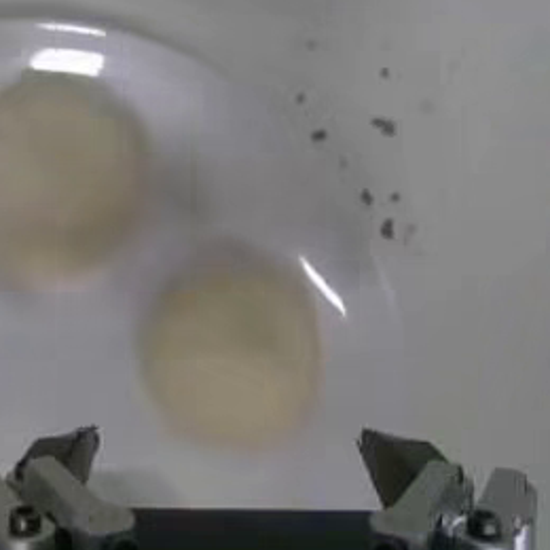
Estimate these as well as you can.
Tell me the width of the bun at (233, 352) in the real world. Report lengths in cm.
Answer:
Maybe 8.7 centimetres.
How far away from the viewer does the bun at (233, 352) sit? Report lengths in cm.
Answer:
Depth: 32.5 centimetres.
